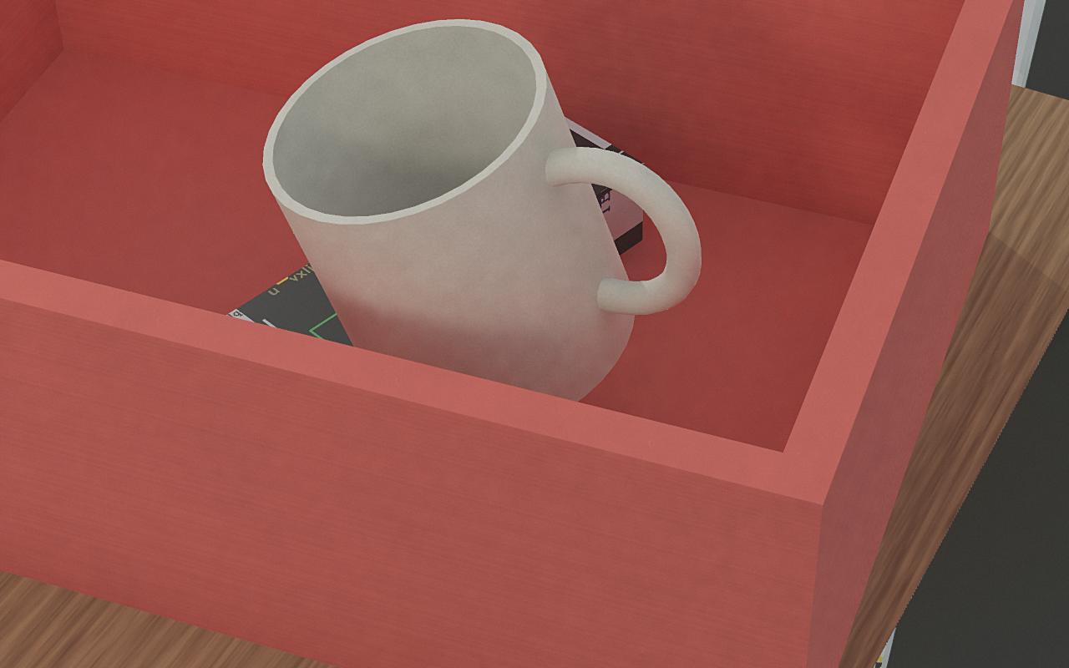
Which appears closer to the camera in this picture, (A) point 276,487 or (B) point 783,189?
(A) point 276,487

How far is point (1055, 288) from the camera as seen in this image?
0.80m

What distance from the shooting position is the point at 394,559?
2.080 feet

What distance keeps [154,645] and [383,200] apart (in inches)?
6.00

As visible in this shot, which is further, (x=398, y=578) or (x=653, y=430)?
(x=398, y=578)

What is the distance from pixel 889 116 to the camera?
0.78 metres

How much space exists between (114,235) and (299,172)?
168 mm

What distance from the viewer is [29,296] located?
620 millimetres

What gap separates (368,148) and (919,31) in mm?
193

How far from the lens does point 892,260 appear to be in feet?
2.05

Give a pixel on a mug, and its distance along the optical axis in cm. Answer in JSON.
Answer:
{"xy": [484, 244], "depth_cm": 63.0}

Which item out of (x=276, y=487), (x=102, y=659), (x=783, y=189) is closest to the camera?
(x=276, y=487)

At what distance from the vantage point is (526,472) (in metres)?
0.59

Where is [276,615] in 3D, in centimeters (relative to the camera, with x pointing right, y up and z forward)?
(-7.6, -8.3, 67.2)

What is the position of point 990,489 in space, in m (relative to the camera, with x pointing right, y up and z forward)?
(0.337, -0.115, 1.694)

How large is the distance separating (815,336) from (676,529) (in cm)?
20.6

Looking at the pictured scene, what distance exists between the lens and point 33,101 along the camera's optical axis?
87.9 centimetres

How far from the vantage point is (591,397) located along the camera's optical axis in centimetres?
75.6
